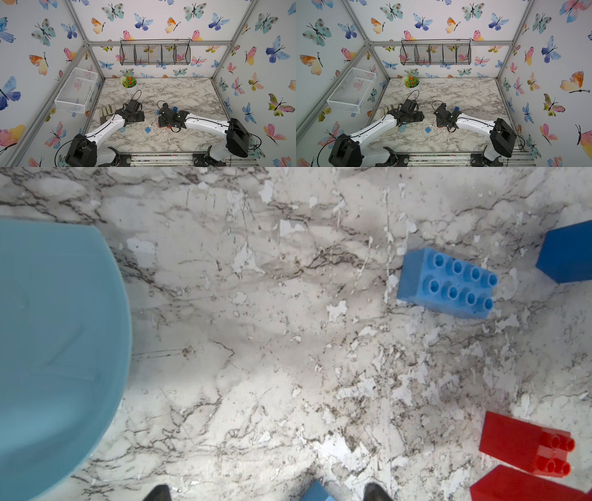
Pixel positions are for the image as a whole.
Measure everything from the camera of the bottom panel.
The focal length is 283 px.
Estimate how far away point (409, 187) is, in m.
0.204
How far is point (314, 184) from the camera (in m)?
0.185
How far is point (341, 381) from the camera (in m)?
0.198
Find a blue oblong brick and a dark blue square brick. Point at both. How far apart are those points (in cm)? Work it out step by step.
Blue oblong brick: pixel (445, 284), depth ≈ 19.2 cm
Dark blue square brick: pixel (589, 250), depth ≈ 20.5 cm
Gap in the image plane ≈ 11.7 cm
Depth gap = 20.5 − 19.2 = 1.3 cm
Total distance = √(gap in the image plane² + depth gap²) = √(11.7² + 1.3²) = 11.8 cm
